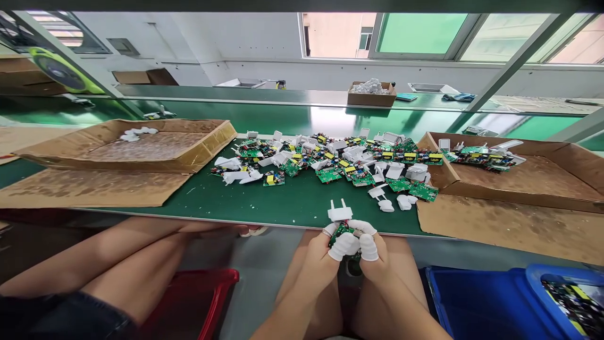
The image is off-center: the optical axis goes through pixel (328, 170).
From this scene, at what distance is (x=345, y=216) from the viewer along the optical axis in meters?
0.210

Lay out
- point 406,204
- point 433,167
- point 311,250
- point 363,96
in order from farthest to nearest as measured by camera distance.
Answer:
point 363,96 > point 433,167 > point 406,204 > point 311,250

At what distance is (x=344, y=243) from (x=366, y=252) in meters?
0.030

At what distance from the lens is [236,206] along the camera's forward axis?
0.316 metres

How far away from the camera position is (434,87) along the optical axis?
1237mm

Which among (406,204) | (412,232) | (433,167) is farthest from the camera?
(433,167)

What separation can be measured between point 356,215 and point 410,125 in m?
2.895

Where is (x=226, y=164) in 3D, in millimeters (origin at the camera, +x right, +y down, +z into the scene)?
(-242, -18, 352)

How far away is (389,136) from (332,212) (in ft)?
1.057

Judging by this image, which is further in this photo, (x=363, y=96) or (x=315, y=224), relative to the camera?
(x=363, y=96)

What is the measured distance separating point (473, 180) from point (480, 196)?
0.250ft

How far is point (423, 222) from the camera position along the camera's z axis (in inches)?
11.17

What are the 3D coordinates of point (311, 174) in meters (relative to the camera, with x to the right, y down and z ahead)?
(-0.043, 0.015, 0.386)

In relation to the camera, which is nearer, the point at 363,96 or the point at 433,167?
the point at 433,167

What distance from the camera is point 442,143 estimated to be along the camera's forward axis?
1.394ft

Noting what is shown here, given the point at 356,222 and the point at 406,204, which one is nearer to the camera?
the point at 356,222

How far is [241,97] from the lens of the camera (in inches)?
58.83

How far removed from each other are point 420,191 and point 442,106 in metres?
0.928

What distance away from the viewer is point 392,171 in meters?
0.359

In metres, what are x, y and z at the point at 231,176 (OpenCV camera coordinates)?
(-0.230, 0.020, 0.350)

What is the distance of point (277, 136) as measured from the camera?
0.477 meters

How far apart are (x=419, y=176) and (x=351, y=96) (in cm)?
71.6

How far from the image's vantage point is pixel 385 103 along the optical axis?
31.63 inches
